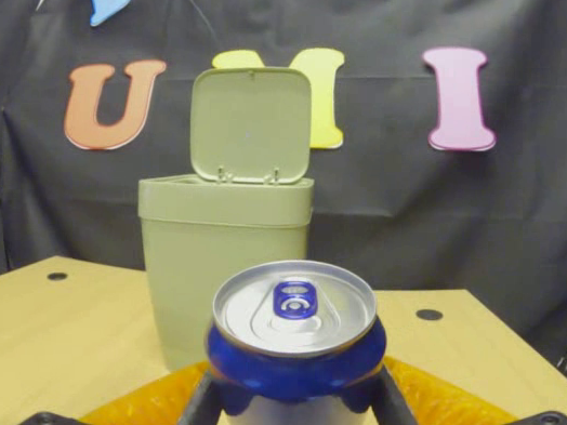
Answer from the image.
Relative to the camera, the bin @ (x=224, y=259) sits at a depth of 36.7 cm.
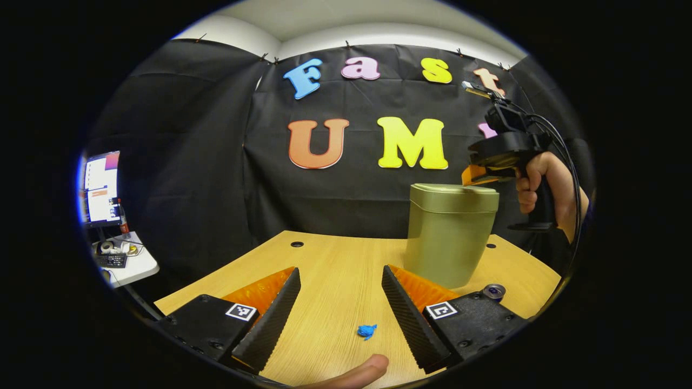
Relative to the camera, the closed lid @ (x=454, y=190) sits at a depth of 29.6 cm.
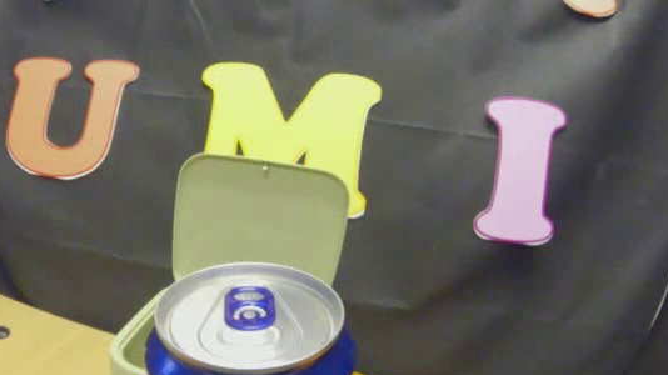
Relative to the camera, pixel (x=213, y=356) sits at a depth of 9.2 cm.
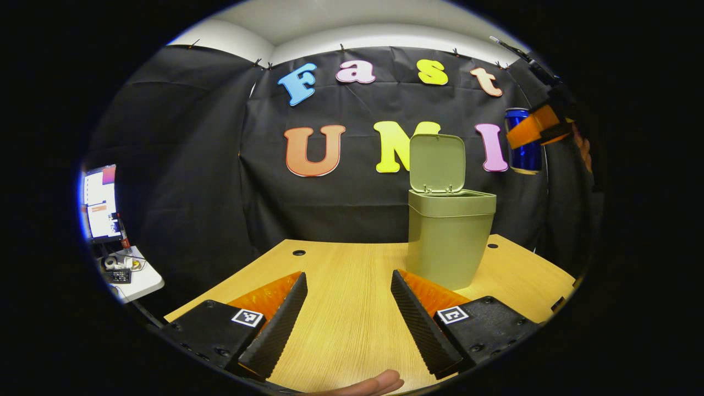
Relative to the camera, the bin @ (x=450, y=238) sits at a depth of 33.1 cm.
